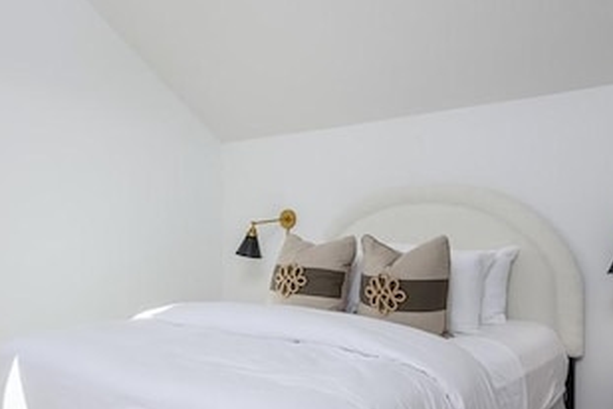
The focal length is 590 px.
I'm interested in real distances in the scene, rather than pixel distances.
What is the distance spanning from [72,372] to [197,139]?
263cm

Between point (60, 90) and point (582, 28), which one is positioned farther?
point (60, 90)

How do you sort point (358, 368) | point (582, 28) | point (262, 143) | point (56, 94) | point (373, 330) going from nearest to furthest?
point (358, 368), point (373, 330), point (582, 28), point (56, 94), point (262, 143)

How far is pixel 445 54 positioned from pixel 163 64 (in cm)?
176

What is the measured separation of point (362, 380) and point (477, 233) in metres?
1.74

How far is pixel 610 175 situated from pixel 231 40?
203 centimetres

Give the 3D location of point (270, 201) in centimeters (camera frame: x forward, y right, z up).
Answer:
(401, -26, 2)

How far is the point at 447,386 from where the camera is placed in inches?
65.1

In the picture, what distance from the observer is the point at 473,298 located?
8.79ft

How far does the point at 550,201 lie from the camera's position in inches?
115

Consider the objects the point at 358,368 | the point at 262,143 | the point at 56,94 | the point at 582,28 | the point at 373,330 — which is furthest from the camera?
the point at 262,143

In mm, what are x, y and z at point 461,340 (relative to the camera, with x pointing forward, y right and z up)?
(2340, 594, -535)

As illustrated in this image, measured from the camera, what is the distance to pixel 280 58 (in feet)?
10.9

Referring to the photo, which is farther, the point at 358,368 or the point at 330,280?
the point at 330,280

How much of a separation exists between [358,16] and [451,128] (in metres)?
0.79

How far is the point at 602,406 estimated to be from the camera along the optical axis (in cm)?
272

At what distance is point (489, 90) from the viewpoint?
3068 millimetres

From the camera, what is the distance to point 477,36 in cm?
281

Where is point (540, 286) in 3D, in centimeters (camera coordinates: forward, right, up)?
(286, 108, -39)

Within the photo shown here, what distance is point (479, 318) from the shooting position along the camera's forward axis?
2.72m

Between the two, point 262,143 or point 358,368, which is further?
point 262,143

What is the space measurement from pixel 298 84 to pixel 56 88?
1.38 m

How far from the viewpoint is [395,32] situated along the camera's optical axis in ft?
9.69
